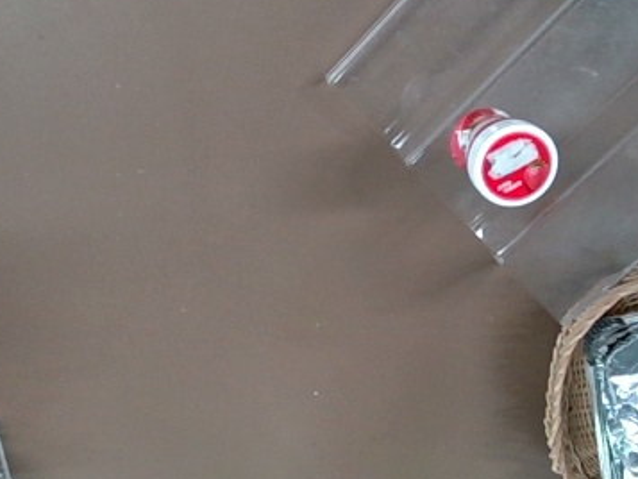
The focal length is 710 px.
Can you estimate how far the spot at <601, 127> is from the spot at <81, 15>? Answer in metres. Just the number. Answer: 0.439
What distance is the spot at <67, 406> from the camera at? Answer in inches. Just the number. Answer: 26.9
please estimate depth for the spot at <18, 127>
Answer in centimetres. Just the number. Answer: 59.5
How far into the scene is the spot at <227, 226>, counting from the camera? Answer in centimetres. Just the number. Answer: 62.9
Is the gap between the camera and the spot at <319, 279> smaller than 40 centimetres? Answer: Nope
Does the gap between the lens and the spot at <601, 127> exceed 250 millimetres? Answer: Yep
